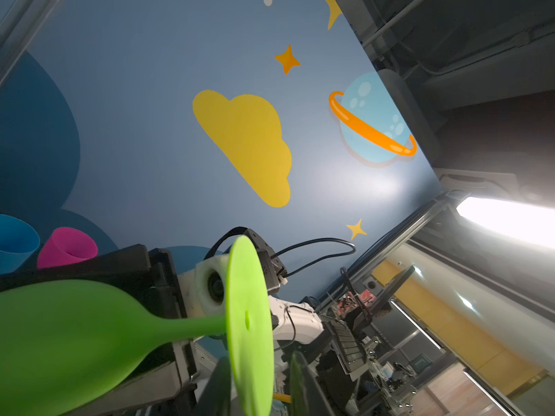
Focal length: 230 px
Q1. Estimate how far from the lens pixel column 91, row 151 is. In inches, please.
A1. 22.9 inches.

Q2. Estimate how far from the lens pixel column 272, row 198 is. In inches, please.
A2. 27.4 inches.

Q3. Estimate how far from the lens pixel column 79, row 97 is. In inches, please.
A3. 21.8 inches.

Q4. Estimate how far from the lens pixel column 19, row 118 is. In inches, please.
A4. 21.2 inches.

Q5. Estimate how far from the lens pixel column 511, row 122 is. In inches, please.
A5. 93.6 inches.

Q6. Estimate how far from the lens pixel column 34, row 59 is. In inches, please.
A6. 20.6 inches.

